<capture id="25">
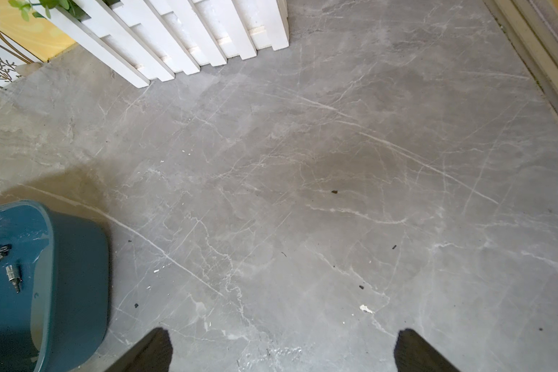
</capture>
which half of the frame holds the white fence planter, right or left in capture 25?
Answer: Left
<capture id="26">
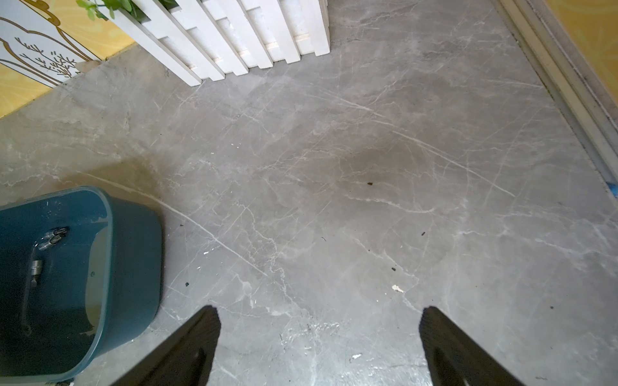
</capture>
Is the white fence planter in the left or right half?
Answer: Left
